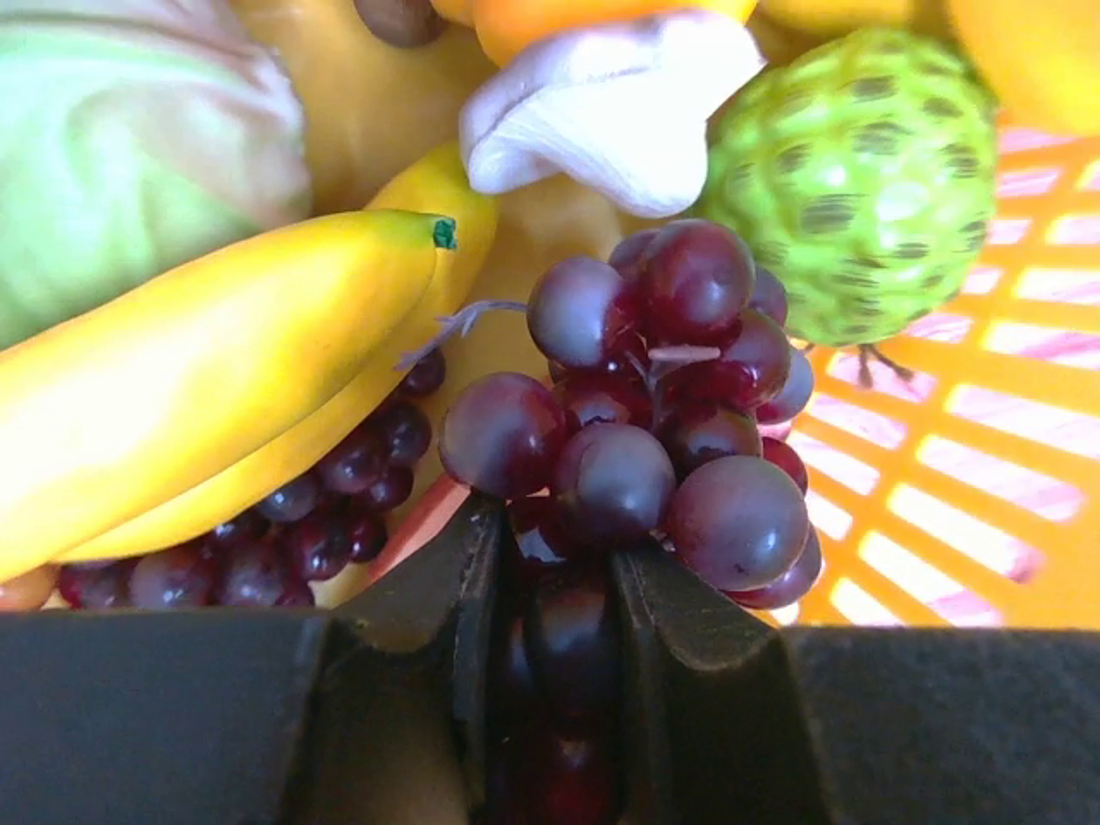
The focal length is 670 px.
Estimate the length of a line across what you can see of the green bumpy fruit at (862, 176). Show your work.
Physical size ≈ 6.8 cm
Endpoints: (776, 68), (955, 293)
Size in pixels = √((955 − 776)² + (293 − 68)²) = 288 px
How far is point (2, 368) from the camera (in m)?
0.11
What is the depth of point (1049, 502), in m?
0.14
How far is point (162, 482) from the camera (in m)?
0.12
